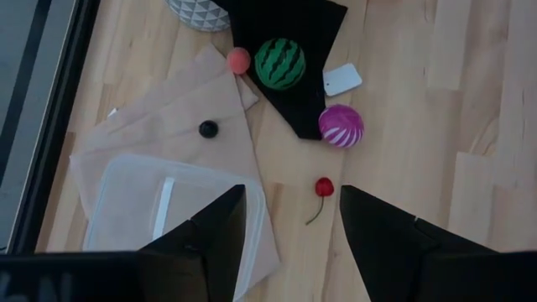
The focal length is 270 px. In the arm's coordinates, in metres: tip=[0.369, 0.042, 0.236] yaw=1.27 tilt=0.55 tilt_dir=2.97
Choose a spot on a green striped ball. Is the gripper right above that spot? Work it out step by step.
Green striped ball: at (279, 62)
Spot straight below the gripper: (294, 205)
Error right in the picture ≈ -0.015 m
Error up in the picture ≈ 0.162 m
Picture right, in the arm's axes = (cos(yaw), sin(yaw)) = (cos(1.27), sin(1.27)) = (0.296, 0.955)
Picture up, in the arm's axes = (-sin(yaw), cos(yaw)) = (-0.955, 0.296)
Move = error right · picture right + error up · picture up = -0.015 · (0.296, 0.955) + 0.162 · (-0.955, 0.296) = (-0.159, 0.034) m
Goal = tip + move = (0.369, 0.042) + (-0.159, 0.034) = (0.210, 0.076) m
Distance to move = √((-0.159)² + 0.034²) = 0.163 m
Lined up (within 0.02 m)? 0.163 ≥ 0.02, so no
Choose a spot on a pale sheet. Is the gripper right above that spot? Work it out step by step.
Pale sheet: at (168, 126)
Spot straight below the gripper: (294, 205)
Error right in the picture ≈ -0.169 m
Error up in the picture ≈ 0.106 m
Picture right, in the arm's axes = (cos(yaw), sin(yaw)) = (cos(1.27), sin(1.27)) = (0.296, 0.955)
Picture up, in the arm's axes = (-sin(yaw), cos(yaw)) = (-0.955, 0.296)
Move = error right · picture right + error up · picture up = -0.169 · (0.296, 0.955) + 0.106 · (-0.955, 0.296) = (-0.151, -0.130) m
Goal = tip + move = (0.369, 0.042) + (-0.151, -0.130) = (0.218, -0.088) m
Distance to move = √((-0.151)² + (-0.130)²) = 0.199 m
Lined up (within 0.02 m)? 0.199 ≥ 0.02, so no
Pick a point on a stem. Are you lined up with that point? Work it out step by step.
Stem: at (321, 206)
Spot straight below the gripper: (294, 205)
Error right in the picture ≈ 0.034 m
Error up in the picture ≈ -0.001 m
Picture right, in the arm's axes = (cos(yaw), sin(yaw)) = (cos(1.27), sin(1.27)) = (0.296, 0.955)
Picture up, in the arm's axes = (-sin(yaw), cos(yaw)) = (-0.955, 0.296)
Move = error right · picture right + error up · picture up = 0.034 · (0.296, 0.955) + (-0.001) · (-0.955, 0.296) = (0.011, 0.032) m
Goal = tip + move = (0.369, 0.042) + (0.011, 0.032) = (0.380, 0.074) m
Distance to move = √(0.011² + 0.032²) = 0.034 m
Lined up (within 0.02 m)? 0.034 ≥ 0.02, so no
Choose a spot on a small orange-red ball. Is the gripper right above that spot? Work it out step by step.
Small orange-red ball: at (239, 59)
Spot straight below the gripper: (294, 205)
Error right in the picture ≈ -0.067 m
Error up in the picture ≈ 0.182 m
Picture right, in the arm's axes = (cos(yaw), sin(yaw)) = (cos(1.27), sin(1.27)) = (0.296, 0.955)
Picture up, in the arm's axes = (-sin(yaw), cos(yaw)) = (-0.955, 0.296)
Move = error right · picture right + error up · picture up = -0.067 · (0.296, 0.955) + 0.182 · (-0.955, 0.296) = (-0.194, -0.010) m
Goal = tip + move = (0.369, 0.042) + (-0.194, -0.010) = (0.175, 0.032) m
Distance to move = √((-0.194)² + (-0.010)²) = 0.194 m
Lined up (within 0.02 m)? 0.194 ≥ 0.02, so no
